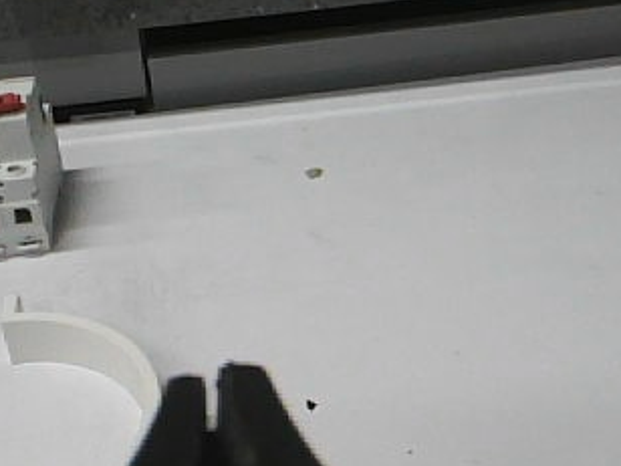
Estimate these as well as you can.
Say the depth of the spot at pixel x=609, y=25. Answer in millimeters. 593 mm
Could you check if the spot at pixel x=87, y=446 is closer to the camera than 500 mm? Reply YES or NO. YES
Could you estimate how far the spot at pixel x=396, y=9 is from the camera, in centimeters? 58.0 cm
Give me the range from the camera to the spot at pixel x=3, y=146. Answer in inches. 17.5 in
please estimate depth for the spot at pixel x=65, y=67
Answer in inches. 22.0 in
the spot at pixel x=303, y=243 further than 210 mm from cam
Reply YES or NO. YES
